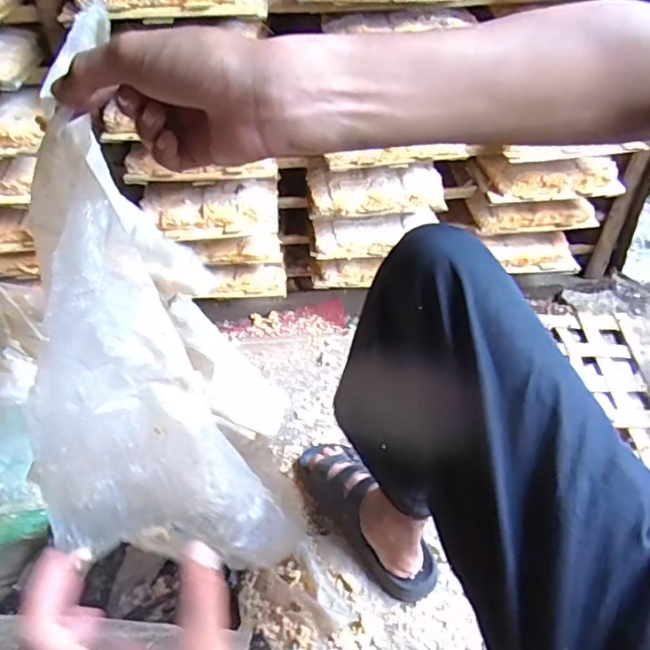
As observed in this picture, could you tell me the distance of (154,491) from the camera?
0.425 m

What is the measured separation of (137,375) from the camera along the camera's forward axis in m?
0.394

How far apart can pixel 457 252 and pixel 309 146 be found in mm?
216

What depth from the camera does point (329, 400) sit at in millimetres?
987

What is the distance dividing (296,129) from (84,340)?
0.196 metres

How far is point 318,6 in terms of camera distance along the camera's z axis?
0.679m

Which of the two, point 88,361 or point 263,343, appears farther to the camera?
point 263,343

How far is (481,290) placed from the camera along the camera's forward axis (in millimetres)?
442

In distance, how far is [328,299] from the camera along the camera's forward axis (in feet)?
3.613

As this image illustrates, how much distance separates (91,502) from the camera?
408 millimetres

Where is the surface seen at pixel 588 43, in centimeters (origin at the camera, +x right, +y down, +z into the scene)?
(12.9, -13.8, 27.1)

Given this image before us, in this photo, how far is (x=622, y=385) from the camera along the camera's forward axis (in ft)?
3.284

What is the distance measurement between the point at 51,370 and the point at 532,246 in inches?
34.48

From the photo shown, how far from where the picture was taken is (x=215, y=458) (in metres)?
0.435

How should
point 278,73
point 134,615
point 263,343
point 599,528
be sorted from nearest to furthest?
1. point 278,73
2. point 599,528
3. point 134,615
4. point 263,343

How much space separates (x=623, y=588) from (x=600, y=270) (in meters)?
0.855

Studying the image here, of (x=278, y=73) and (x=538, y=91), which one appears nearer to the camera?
(x=278, y=73)

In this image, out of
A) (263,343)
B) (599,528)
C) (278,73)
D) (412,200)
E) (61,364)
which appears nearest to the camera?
(278,73)

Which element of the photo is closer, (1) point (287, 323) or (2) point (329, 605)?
(2) point (329, 605)

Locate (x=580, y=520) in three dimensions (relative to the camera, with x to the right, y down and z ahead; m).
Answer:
(0.181, 0.139, 0.400)

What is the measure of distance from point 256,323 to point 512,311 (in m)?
0.691

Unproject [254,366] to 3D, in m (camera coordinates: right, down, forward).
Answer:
(-0.128, 0.076, 1.010)

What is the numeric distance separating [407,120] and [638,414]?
87.8cm
